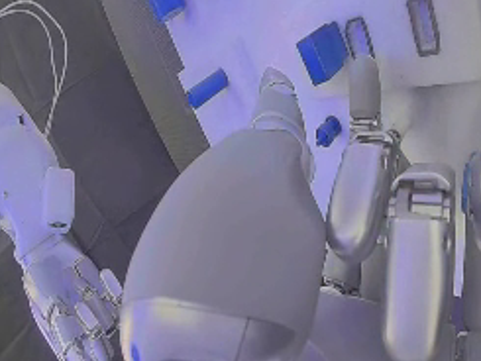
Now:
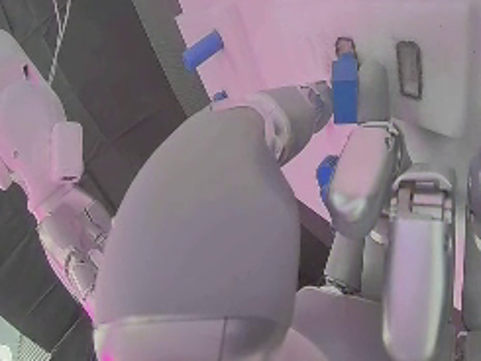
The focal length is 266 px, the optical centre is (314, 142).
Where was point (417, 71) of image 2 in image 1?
[431, 22]
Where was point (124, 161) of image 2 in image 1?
[128, 249]
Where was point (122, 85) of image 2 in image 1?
[124, 171]
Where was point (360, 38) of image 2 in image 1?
[369, 12]
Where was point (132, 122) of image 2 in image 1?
[135, 209]
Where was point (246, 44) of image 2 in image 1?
[251, 75]
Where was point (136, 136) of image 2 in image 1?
[139, 223]
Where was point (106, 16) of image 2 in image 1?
[106, 102]
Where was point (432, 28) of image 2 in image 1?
out of view
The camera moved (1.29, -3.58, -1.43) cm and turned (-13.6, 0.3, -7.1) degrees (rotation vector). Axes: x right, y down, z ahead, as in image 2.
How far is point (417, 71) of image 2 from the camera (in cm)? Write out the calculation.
Match in image 1: (431, 22)
Lens distortion: too large to triangulate
Estimated depth: about 11.2 cm
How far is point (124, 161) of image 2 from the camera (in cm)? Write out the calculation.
Match in image 1: (128, 249)
Lens distortion: too large to triangulate
Estimated depth: about 108.7 cm
